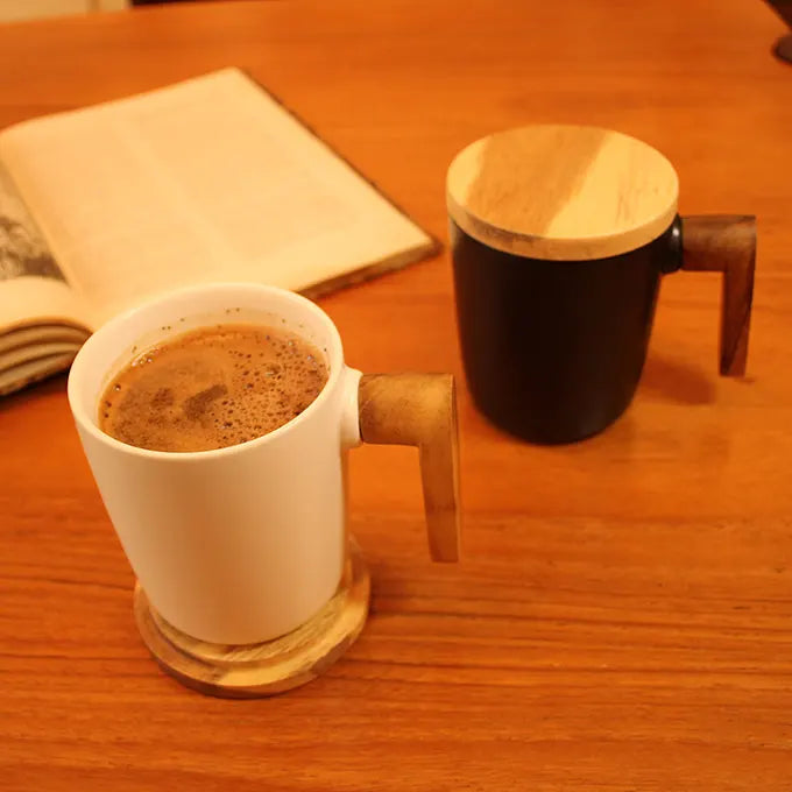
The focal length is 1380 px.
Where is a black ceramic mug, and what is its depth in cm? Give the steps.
Pixel: (577, 273)
Opposite edges: (537, 440), (607, 131)
Span in the image = √((607 - 537)² + (440 - 131)²) = 317 px
Physical span ≈ 12.5 cm
Depth = focal length · physical span / span in the image = 1380 · 12.5 / 317 = 54.4 cm
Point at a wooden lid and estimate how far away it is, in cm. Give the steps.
Pixel: (563, 192)
Opposite edges: (446, 188), (677, 195)
Span in the image = √((677 - 446)² + (195 - 188)²) = 231 px
Physical span ≈ 8.9 cm
Depth = focal length · physical span / span in the image = 1380 · 8.9 / 231 = 53.2 cm
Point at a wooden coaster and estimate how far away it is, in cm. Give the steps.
Pixel: (264, 656)
Opposite edges: (162, 665), (365, 621)
Span in the image = √((365 - 162)² + (665 - 621)²) = 208 px
Physical span ≈ 7.4 cm
Depth = focal length · physical span / span in the image = 1380 · 7.4 / 208 = 49.1 cm
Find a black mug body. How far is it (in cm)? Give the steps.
Pixel: (556, 334)
Opposite edges: (465, 372), (679, 264)
Span in the image = √((679 - 465)² + (372 - 264)²) = 240 px
Physical span ≈ 9.5 cm
Depth = focal length · physical span / span in the image = 1380 · 9.5 / 240 = 54.6 cm
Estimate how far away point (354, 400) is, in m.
0.460
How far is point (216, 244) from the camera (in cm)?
71.0
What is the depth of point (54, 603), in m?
0.529
